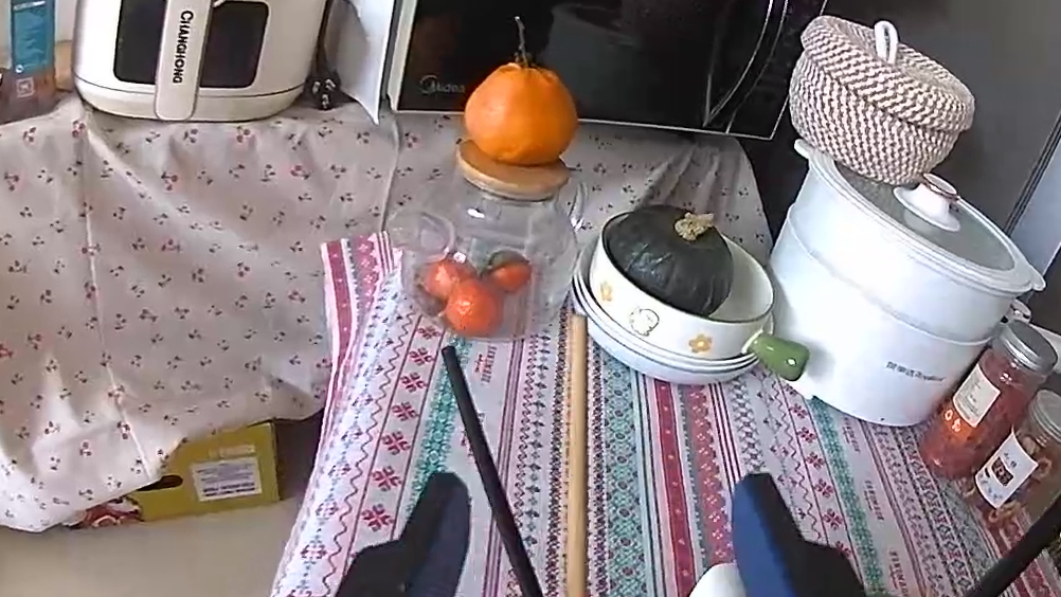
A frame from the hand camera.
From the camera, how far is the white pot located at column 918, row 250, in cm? 43.5
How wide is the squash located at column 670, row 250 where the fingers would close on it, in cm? 10.1
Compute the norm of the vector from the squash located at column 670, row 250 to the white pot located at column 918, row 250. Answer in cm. 18.6
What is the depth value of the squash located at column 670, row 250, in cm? 47.4
